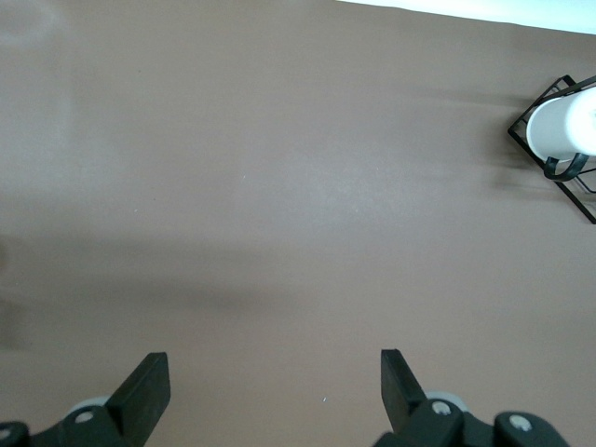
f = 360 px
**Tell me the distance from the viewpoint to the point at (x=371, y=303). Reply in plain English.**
It's roughly 60.3 cm from the lens.

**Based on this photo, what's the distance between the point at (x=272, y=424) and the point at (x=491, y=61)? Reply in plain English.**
Best guess: 70.8 cm.

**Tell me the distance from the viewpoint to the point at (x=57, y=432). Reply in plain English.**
Around 9.9 cm.

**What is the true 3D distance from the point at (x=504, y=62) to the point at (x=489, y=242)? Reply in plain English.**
Looks like 29.8 cm.

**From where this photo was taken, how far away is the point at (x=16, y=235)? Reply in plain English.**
Depth: 58.5 cm.

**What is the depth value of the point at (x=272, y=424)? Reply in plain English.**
Estimated at 60.8 cm.

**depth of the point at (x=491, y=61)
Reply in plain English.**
About 58.9 cm from the camera.

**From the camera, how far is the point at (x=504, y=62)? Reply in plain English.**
59.0 cm.

